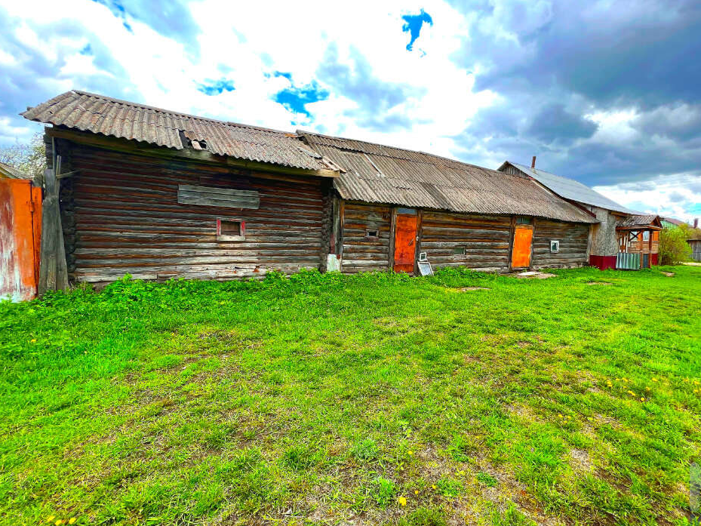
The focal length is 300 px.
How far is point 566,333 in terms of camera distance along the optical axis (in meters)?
6.25

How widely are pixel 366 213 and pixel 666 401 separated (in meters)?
9.08

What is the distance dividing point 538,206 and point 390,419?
1733 cm

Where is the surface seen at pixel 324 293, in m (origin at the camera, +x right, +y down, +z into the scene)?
(-0.72, 0.85, 8.61)

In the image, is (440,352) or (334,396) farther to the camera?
(440,352)

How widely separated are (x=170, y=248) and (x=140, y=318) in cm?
298

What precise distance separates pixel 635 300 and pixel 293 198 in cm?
1179

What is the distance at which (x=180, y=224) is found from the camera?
8.86 meters

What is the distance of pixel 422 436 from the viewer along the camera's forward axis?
3.15m

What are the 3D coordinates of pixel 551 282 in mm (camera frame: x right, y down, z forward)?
(8706, 822, 12756)

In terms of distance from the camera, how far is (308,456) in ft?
9.36

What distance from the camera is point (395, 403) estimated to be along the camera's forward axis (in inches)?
146

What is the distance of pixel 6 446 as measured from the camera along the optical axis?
2.93 meters

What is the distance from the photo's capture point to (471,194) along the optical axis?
47.9 feet

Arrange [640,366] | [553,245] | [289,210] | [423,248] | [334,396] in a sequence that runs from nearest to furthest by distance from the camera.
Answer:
[334,396] → [640,366] → [289,210] → [423,248] → [553,245]

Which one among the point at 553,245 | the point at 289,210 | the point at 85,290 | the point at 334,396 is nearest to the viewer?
the point at 334,396

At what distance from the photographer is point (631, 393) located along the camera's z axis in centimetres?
393

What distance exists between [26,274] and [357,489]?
28.4 ft

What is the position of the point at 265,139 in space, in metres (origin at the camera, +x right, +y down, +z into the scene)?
(-3.12, -4.60, 11.20)

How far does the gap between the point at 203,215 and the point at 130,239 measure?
1866mm

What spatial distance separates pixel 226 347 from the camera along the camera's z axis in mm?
5209

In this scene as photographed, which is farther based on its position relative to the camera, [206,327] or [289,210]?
[289,210]

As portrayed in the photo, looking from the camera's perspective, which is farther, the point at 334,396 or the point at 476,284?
the point at 476,284
